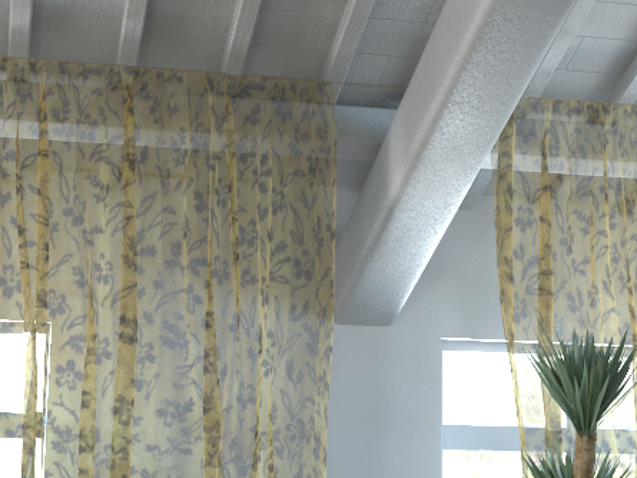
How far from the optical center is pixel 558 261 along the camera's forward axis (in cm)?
1162

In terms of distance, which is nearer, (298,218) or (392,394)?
(392,394)

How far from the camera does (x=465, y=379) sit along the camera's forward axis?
618cm

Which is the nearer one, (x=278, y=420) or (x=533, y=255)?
(x=278, y=420)

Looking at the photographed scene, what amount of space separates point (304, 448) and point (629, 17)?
6093 millimetres

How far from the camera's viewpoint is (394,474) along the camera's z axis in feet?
19.3

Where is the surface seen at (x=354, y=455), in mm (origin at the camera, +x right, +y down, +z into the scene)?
(161, 992, 5844)

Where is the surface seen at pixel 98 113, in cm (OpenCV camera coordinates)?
(-186, -106, 1059)

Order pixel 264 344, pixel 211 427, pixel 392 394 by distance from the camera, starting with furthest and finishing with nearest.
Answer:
1. pixel 211 427
2. pixel 264 344
3. pixel 392 394

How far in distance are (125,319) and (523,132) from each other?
568 centimetres

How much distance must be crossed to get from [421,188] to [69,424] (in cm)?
603

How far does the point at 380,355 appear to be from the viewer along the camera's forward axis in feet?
19.5

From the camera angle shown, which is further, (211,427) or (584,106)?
(211,427)

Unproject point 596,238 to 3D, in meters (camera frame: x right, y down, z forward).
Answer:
(2.50, -0.01, 11.64)

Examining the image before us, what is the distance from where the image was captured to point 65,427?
10245mm

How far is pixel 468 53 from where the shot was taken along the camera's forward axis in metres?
4.37

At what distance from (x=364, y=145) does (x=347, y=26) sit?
0.55 meters

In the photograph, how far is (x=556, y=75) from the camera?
17.8 ft

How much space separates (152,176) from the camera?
36.0 feet

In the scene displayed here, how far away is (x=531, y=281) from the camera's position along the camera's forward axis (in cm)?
1150

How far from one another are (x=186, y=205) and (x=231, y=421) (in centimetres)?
176

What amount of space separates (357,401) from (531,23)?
2238 mm

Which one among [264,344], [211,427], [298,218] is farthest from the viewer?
[211,427]
